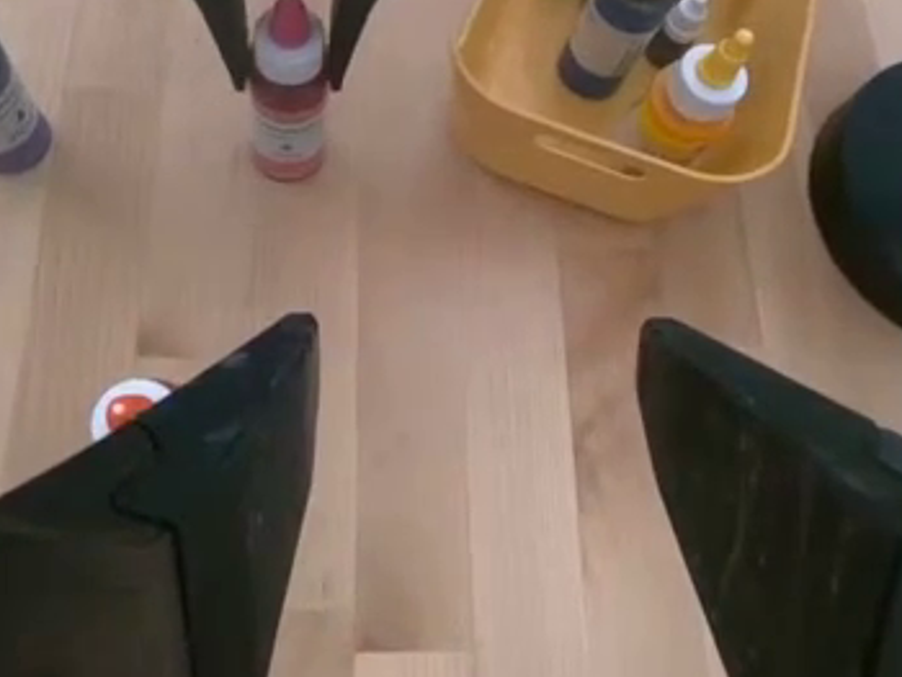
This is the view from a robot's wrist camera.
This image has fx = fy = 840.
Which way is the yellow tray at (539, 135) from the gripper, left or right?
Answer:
right
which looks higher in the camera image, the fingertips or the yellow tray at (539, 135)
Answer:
the yellow tray at (539, 135)
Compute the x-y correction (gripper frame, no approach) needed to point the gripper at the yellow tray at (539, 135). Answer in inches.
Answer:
1.8 inches right, 1.1 inches down
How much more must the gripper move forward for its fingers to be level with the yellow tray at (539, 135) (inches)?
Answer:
9.4 inches
